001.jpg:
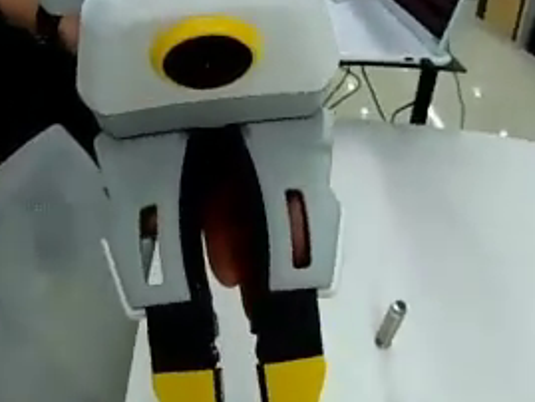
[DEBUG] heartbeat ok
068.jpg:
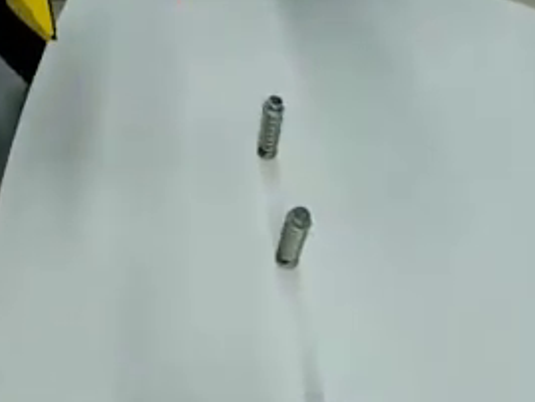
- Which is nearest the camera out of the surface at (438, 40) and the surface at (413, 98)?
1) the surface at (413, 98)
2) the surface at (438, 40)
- 1)
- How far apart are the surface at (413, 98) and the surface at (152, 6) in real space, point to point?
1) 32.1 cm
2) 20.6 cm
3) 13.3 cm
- 1)
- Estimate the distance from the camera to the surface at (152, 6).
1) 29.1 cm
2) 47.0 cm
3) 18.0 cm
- 2)
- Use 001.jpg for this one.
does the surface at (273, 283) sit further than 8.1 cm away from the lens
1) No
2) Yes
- 2)
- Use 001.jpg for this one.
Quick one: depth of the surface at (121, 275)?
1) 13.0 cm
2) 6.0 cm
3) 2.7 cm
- 1)
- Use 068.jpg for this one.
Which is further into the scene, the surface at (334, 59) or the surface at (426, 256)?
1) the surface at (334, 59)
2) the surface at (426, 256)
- 1)
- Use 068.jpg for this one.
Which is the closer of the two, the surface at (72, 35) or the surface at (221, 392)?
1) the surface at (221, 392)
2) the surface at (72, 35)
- 1)
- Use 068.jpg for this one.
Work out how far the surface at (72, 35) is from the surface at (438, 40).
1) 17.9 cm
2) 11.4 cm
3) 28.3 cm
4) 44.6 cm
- 4)
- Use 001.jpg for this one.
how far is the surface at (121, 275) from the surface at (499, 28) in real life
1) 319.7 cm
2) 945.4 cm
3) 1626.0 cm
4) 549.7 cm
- 4)
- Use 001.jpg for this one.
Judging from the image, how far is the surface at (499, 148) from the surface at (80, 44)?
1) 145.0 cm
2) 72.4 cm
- 2)
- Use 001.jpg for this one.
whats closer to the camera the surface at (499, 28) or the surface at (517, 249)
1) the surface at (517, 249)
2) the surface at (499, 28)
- 1)
